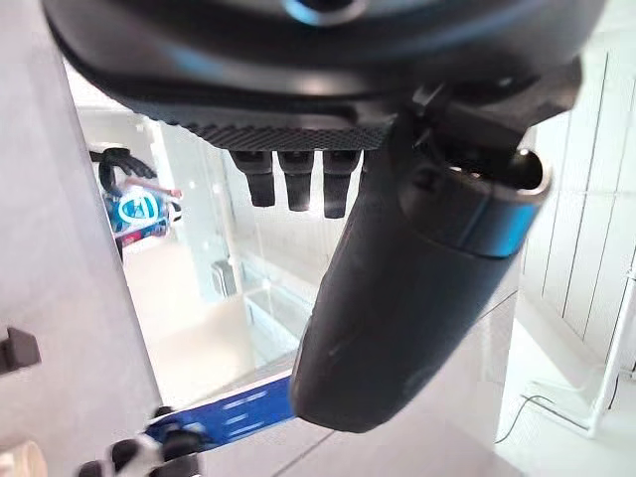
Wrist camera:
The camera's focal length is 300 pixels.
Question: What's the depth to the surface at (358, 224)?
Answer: ~6.5 cm

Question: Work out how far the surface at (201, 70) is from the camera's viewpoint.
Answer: ~4.5 cm

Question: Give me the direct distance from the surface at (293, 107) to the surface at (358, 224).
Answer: ~2.7 cm

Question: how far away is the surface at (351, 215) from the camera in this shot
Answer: ~7.0 cm

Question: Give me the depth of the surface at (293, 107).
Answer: ~4.9 cm

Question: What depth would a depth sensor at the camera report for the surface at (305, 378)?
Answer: ~8.9 cm

